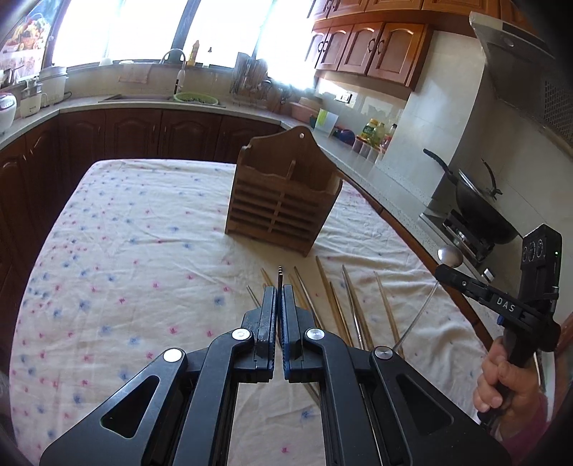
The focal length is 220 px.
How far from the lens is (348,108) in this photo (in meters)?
1.429

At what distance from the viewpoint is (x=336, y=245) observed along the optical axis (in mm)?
412

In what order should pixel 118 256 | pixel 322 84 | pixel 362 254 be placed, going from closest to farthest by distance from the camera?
pixel 118 256 < pixel 362 254 < pixel 322 84

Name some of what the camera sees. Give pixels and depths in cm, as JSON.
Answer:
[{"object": "wooden utensil holder", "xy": [283, 204], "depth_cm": 31.2}, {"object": "desk", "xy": [107, 222], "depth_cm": 27.3}]

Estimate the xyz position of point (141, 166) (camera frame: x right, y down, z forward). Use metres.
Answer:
(-0.312, -0.160, 0.427)

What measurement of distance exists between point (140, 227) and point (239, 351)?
0.975 feet

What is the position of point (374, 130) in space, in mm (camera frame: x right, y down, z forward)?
(608, -642, 1152)

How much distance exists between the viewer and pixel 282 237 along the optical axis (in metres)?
0.345

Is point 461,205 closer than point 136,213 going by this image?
No

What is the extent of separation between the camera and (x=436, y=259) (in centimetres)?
45.5

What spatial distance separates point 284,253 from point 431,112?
92.9 centimetres

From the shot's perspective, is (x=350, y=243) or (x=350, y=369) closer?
(x=350, y=369)

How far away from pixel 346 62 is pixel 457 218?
114.5 centimetres

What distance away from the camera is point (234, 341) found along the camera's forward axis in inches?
2.95

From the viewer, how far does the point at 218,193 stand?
0.430m

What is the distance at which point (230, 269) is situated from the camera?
290 mm

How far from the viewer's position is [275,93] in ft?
4.742

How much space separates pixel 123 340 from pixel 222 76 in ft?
5.864
